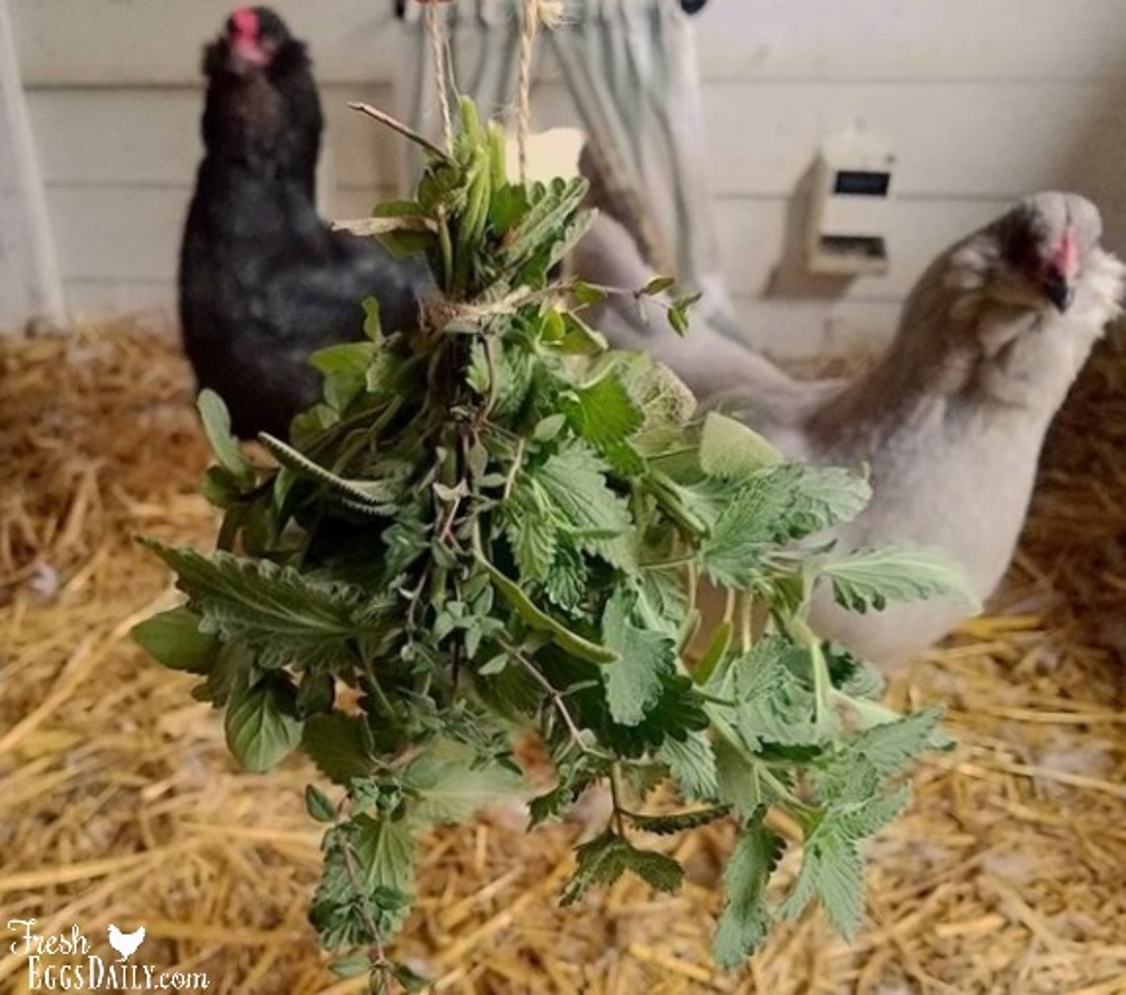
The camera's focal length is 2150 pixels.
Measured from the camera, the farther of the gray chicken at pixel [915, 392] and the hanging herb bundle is the gray chicken.
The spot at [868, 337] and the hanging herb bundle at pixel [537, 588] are 82 centimetres apart.
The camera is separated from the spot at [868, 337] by 158 centimetres.
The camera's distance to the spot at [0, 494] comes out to 143 centimetres.
